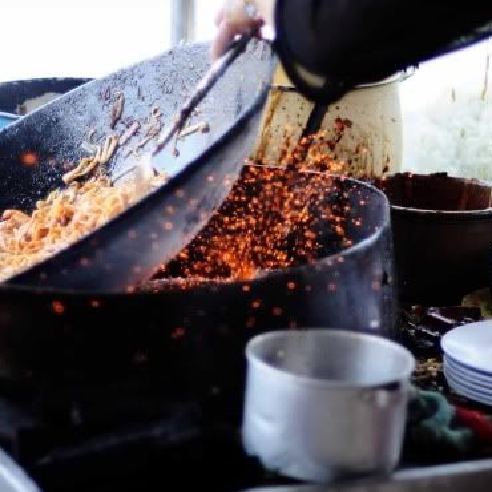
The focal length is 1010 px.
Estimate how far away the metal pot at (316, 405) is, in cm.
152.7
